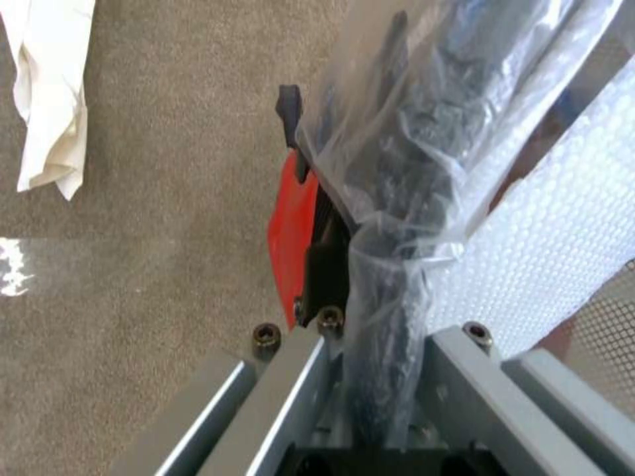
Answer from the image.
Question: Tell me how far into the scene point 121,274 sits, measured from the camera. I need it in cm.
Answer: 35.5 cm.

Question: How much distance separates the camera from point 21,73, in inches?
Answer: 12.2 in.

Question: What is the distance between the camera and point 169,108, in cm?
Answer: 37.8 cm.

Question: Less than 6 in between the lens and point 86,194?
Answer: No.

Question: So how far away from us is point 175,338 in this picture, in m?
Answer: 0.371 m.

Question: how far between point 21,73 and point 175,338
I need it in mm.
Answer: 247 mm.

